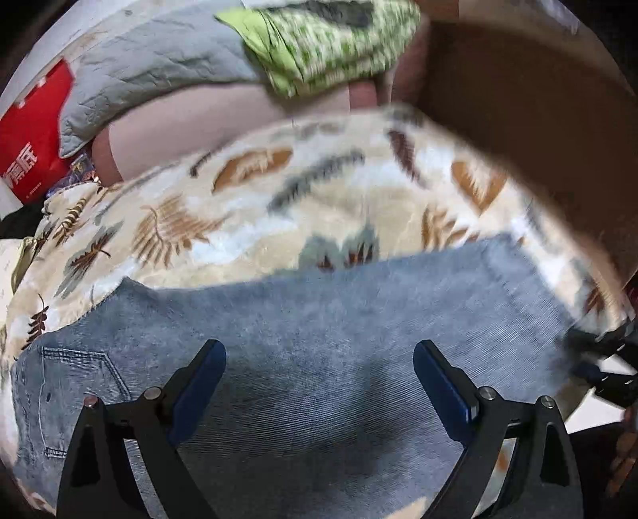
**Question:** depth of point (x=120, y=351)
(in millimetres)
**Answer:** 157

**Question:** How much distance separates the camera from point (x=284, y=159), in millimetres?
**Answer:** 365

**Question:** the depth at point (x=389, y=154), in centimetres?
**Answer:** 36.1

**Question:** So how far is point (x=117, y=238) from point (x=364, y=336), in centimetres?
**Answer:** 36.4

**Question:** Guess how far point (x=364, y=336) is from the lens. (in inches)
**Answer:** 6.6

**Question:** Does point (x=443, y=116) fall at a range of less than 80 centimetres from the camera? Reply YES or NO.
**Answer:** YES

